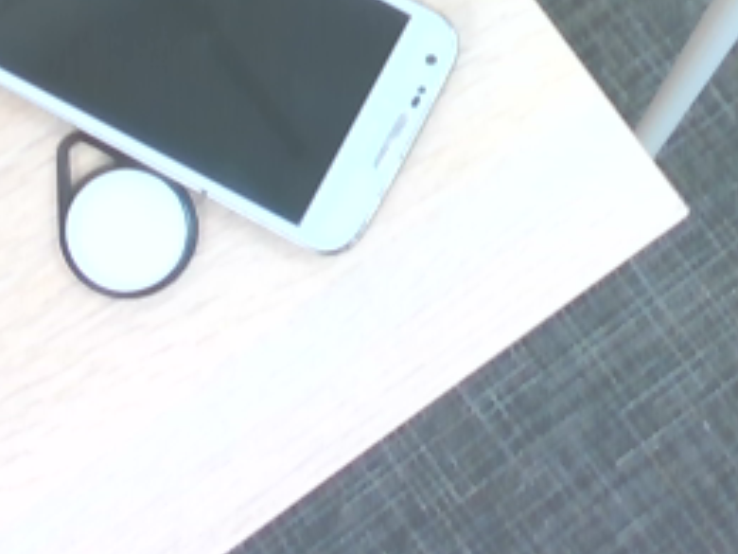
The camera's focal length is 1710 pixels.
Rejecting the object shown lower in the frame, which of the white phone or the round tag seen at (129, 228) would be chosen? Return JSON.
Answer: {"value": "the white phone"}
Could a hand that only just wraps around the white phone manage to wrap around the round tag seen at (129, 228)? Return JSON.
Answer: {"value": "yes"}
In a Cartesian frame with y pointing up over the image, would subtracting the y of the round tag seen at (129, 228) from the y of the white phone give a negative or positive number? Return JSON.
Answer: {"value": "positive"}
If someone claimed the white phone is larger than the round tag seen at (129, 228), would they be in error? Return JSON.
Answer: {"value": "no"}
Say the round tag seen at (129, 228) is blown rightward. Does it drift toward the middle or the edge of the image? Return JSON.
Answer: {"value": "the middle"}
